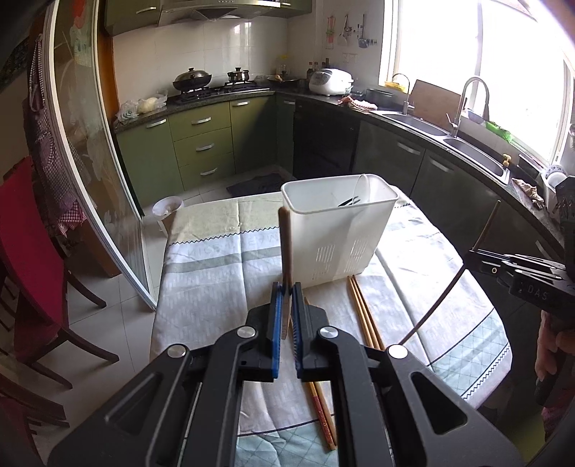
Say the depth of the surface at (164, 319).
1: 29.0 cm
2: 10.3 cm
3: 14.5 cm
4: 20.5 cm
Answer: 1
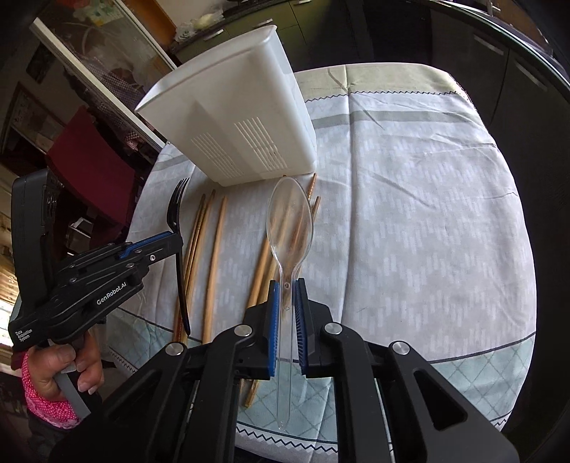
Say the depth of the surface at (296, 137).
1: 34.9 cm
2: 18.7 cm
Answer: 2
